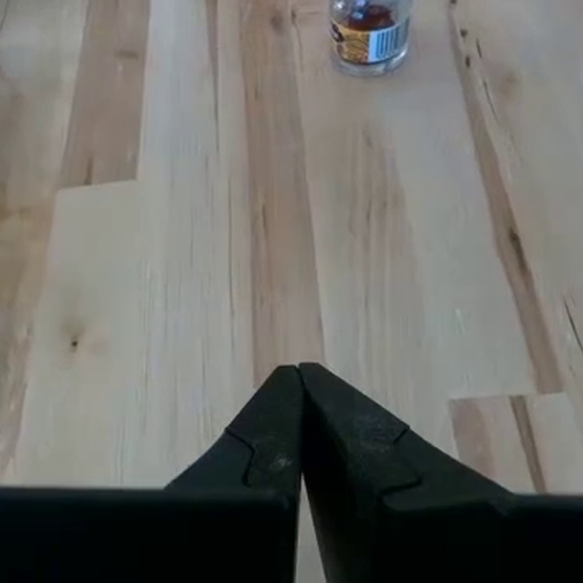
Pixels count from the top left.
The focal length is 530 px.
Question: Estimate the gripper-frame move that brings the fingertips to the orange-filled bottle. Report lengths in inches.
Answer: 2.1 inches right, then 3.4 inches up, then 7.4 inches forward

